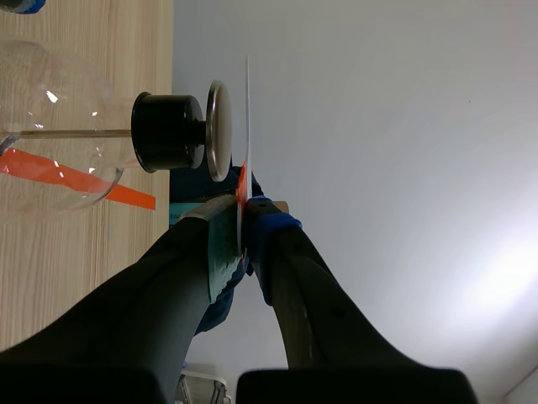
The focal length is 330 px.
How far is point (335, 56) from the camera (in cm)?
99.9
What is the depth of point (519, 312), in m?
1.73
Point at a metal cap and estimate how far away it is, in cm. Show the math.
Location: (219, 114)
Endpoints: (218, 82), (218, 181)
Apparent span = 181 - 82 = 99 px
True span ≈ 4.7 cm
Distance = focal length × true span / apparent span = 330 × 4.7 / 99 = 15.7 cm
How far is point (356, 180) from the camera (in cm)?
124.5
